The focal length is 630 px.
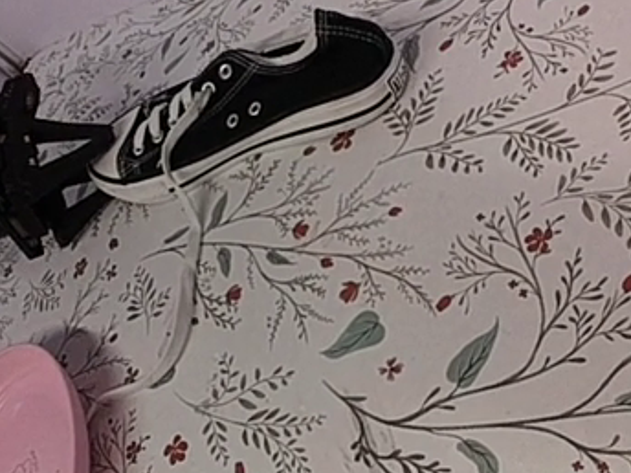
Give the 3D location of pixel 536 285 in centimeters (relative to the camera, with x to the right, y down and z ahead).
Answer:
(9.4, 2.1, 25.5)

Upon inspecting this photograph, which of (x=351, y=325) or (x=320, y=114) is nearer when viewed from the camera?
(x=351, y=325)

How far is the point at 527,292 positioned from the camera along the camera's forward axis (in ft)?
0.84

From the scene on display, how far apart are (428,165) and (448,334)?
9.5cm

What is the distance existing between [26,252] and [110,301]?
0.301ft

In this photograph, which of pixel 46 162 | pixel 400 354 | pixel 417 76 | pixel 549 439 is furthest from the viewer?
pixel 46 162

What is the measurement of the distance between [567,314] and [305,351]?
12.9cm

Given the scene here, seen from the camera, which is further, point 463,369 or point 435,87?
point 435,87

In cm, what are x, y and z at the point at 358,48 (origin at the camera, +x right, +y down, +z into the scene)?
(2.4, -10.4, 33.7)

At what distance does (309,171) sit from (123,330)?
160 mm

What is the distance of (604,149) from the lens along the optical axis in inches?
10.42

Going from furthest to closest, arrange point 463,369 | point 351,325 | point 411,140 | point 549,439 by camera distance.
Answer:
1. point 411,140
2. point 351,325
3. point 463,369
4. point 549,439

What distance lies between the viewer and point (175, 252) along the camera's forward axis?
402 mm

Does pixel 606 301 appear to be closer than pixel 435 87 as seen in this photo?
Yes

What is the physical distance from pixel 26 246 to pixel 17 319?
0.09 m

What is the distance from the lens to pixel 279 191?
1.225 feet

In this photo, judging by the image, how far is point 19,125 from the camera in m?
0.41

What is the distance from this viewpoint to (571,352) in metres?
0.23

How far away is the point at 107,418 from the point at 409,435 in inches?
8.09

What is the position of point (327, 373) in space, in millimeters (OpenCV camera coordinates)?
(6, 65, 294)

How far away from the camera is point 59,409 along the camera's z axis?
37.9cm

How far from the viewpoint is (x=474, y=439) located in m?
0.24

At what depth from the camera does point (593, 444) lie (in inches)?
8.27
